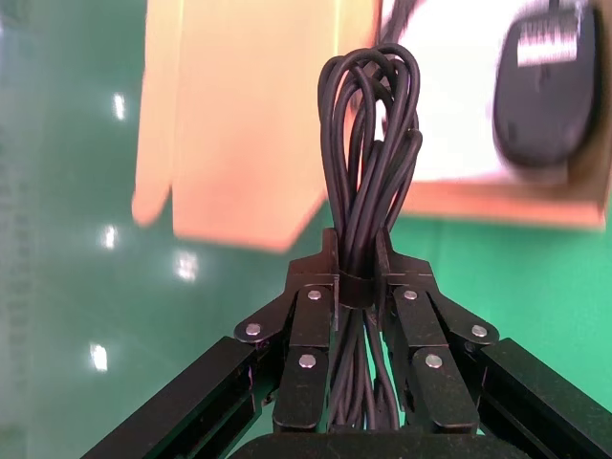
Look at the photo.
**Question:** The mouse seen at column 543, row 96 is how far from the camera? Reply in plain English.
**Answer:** Approximately 24.0 centimetres.

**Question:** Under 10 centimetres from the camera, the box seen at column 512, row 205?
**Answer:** no

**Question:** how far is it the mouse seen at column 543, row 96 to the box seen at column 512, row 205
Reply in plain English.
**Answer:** ~6.8 centimetres

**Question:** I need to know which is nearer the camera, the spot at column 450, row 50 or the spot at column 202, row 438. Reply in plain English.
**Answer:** That's the spot at column 202, row 438.

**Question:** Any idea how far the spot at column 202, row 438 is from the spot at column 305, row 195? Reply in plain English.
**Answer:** ~27.3 centimetres

